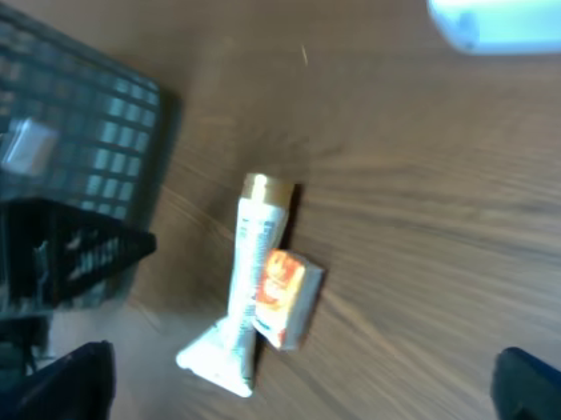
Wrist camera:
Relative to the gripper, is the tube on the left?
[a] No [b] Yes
[b] Yes

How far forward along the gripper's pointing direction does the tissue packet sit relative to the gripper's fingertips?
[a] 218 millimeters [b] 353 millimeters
[a] 218 millimeters

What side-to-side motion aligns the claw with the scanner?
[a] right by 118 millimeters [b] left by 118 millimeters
[a] right by 118 millimeters

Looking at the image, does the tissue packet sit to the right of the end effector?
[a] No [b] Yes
[a] No

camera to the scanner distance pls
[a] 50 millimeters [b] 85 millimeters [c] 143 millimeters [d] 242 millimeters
[d] 242 millimeters

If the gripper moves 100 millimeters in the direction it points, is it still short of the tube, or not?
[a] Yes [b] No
[a] Yes

